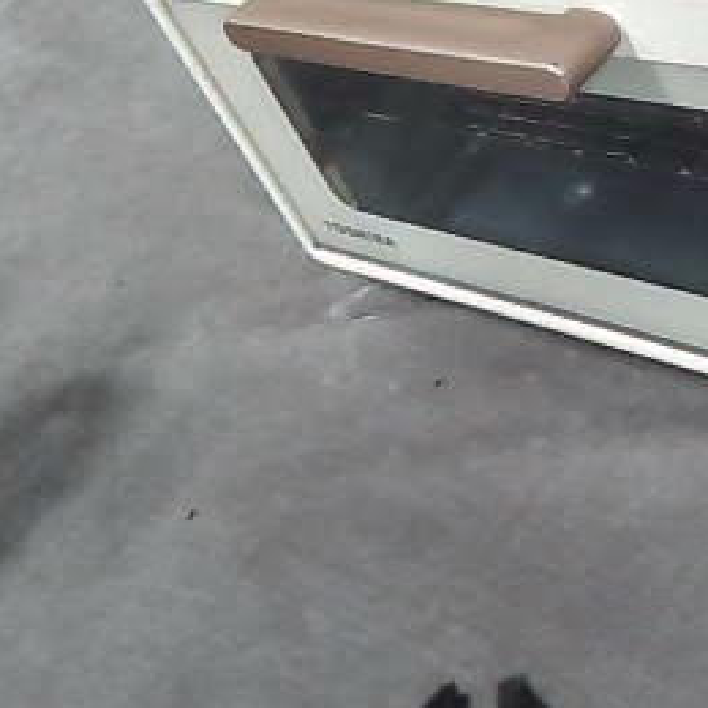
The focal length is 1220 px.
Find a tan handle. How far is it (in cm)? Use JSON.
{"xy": [524, 53], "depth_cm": 33.4}
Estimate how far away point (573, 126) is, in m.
0.394
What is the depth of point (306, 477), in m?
0.530
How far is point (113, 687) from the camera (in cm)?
49.8
